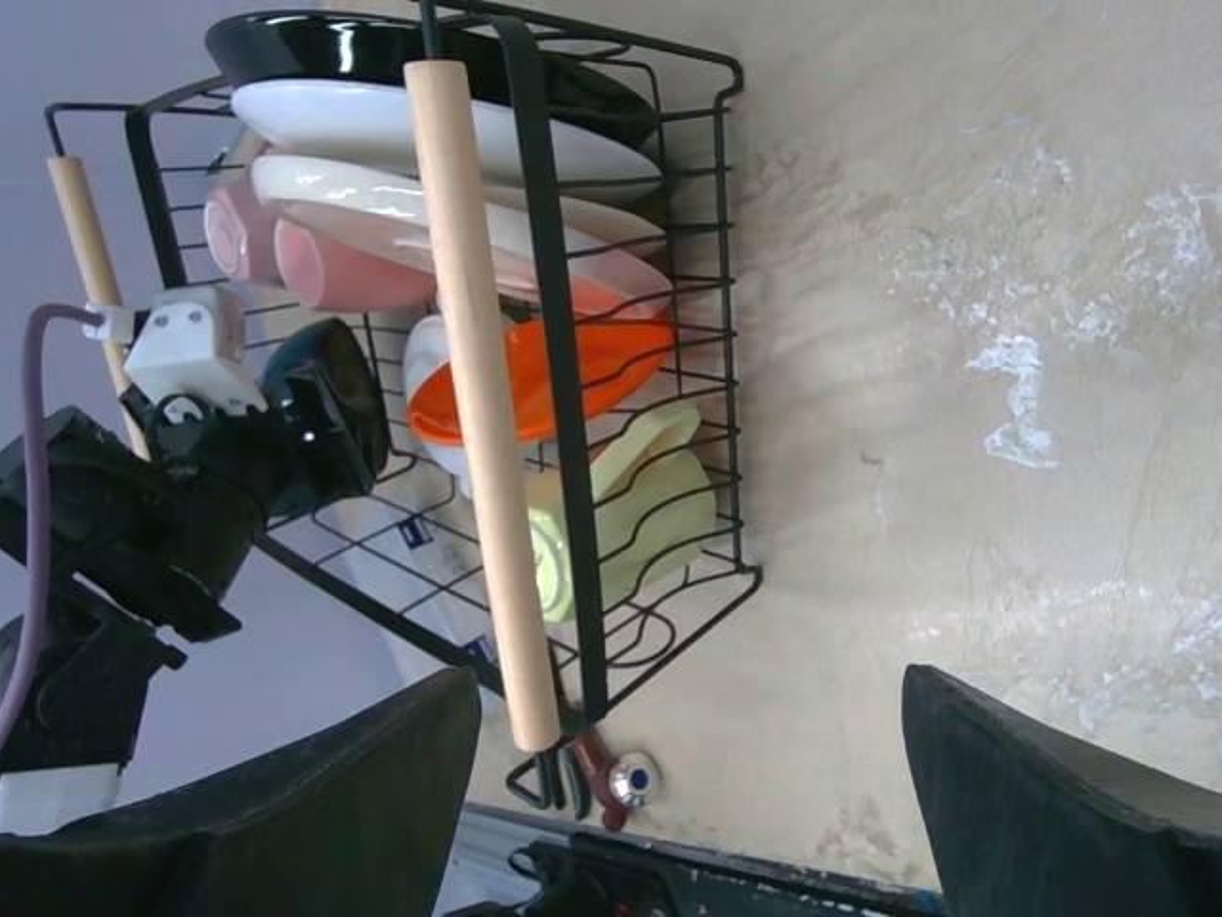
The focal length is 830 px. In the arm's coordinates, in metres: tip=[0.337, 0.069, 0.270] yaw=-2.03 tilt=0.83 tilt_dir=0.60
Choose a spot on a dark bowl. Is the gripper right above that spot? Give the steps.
Dark bowl: at (279, 42)
Going straight down, the gripper lands at: (1136, 388)
Gap right in the picture ≈ -0.270 m
Gap up in the picture ≈ 0.126 m
Picture right, in the arm's axes = (cos(yaw), sin(yaw)) = (cos(-2.03), sin(-2.03)) = (-0.443, -0.896)
Picture up, in the arm's axes = (-sin(yaw), cos(yaw)) = (0.896, -0.443)
Move = gap right * picture right + gap up * picture up = -0.270 * (-0.443, -0.896) + 0.126 * (0.896, -0.443) = (0.233, 0.186) m
Goal = tip + move = (0.337, 0.069) + (0.233, 0.186) = (0.570, 0.255) m
Distance to move = sqrt(0.233^2 + 0.186^2) = 0.298 m
Lined up (within 0.02 m)? 0.298 >= 0.02, so no
